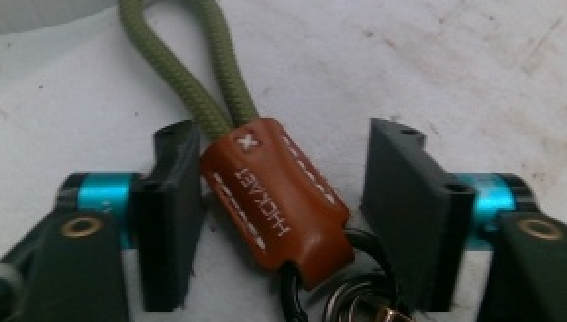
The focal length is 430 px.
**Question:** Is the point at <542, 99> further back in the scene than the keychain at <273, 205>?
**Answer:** yes

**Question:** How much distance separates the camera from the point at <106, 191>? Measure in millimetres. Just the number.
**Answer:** 74

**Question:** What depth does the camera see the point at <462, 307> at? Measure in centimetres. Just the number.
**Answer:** 10.1

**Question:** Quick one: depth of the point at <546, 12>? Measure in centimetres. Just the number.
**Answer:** 14.9

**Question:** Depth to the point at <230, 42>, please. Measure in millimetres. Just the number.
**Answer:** 129

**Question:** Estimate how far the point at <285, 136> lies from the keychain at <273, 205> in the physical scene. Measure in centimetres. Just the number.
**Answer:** 1.9

